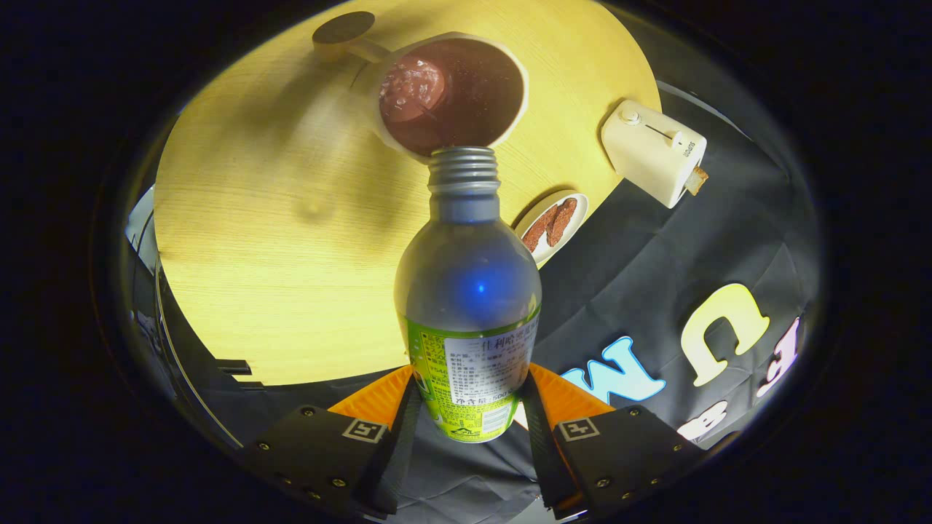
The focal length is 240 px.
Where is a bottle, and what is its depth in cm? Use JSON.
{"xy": [467, 277], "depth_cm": 7.7}
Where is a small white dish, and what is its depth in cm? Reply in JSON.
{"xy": [542, 253], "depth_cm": 52.4}
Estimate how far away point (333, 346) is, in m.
0.379
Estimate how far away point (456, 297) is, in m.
0.077
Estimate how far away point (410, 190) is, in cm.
23.7
